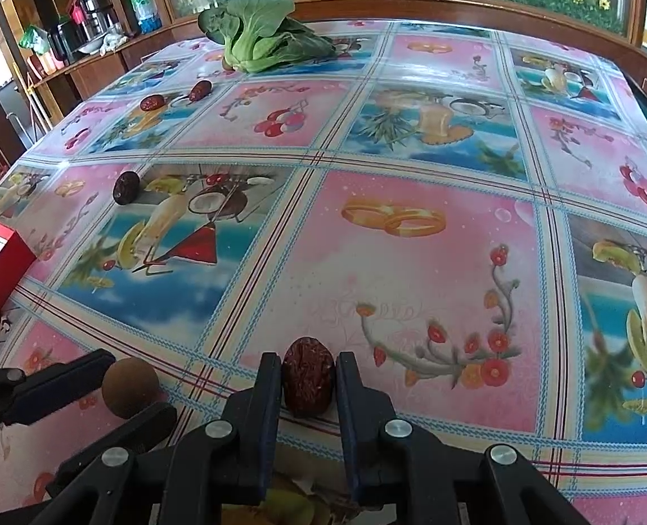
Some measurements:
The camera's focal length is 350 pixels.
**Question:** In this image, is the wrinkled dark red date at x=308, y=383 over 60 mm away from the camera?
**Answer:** yep

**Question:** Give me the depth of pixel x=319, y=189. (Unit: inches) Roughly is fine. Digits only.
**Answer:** 8

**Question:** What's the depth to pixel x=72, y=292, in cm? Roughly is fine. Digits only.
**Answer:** 17

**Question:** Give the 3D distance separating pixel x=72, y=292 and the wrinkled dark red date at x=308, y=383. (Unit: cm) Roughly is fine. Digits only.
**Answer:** 16

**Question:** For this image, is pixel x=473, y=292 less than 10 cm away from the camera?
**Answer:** nope

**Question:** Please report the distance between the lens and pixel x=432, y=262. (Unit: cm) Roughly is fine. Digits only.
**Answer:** 16

